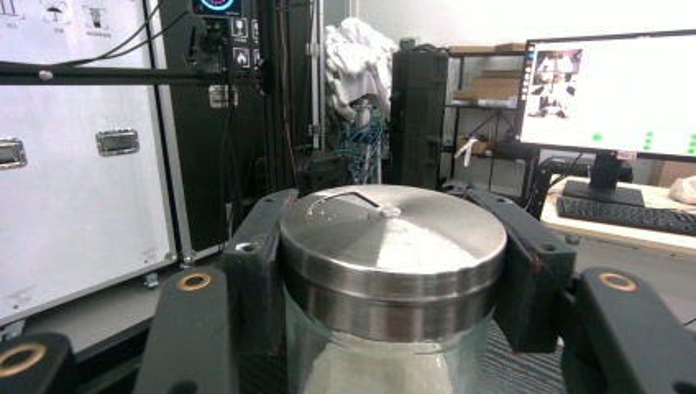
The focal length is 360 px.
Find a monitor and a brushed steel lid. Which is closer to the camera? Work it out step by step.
Monitor: pixel (613, 91), depth ≈ 107.8 cm
Brushed steel lid: pixel (391, 238), depth ≈ 7.5 cm
Compare the depths: 7.5 < 107.8
Closer: brushed steel lid
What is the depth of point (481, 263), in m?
0.069
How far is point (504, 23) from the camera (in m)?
2.576
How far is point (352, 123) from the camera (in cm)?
237.1
